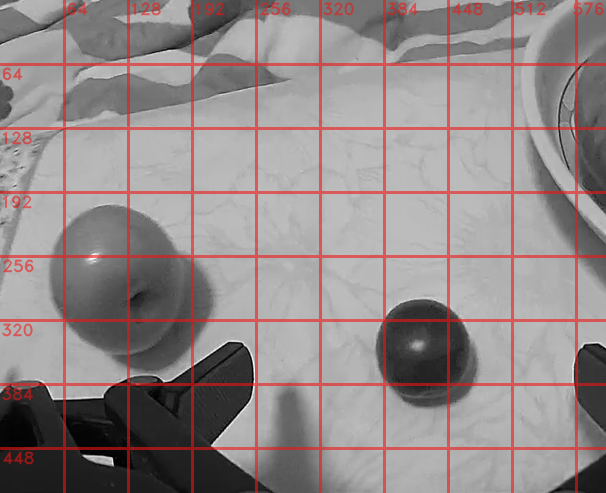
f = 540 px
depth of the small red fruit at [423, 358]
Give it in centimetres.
16.3
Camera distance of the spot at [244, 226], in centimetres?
23.0
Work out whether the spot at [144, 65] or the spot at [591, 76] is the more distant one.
spot at [144, 65]
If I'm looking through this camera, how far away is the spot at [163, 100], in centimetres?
56.9
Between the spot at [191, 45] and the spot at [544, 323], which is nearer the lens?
spot at [544, 323]
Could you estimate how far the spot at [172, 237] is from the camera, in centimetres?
23.6
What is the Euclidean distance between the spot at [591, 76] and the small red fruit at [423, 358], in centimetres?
11.4
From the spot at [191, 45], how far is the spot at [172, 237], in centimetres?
46.6
